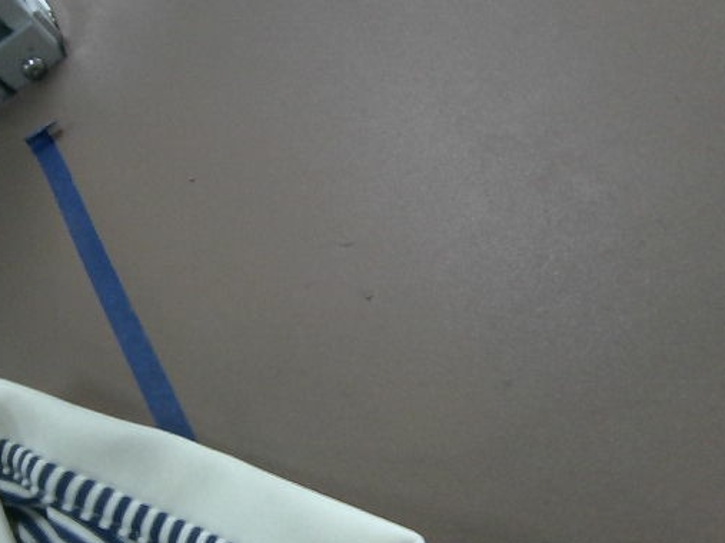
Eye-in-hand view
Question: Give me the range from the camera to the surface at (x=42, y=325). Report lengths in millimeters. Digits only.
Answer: 246

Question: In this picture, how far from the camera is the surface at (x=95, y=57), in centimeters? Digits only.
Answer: 30.3

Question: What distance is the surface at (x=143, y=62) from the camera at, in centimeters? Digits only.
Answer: 29.3

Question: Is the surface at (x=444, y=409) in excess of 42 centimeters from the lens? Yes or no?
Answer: No.

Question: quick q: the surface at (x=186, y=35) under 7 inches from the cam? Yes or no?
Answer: No.

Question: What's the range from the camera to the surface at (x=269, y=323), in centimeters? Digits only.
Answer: 21.7

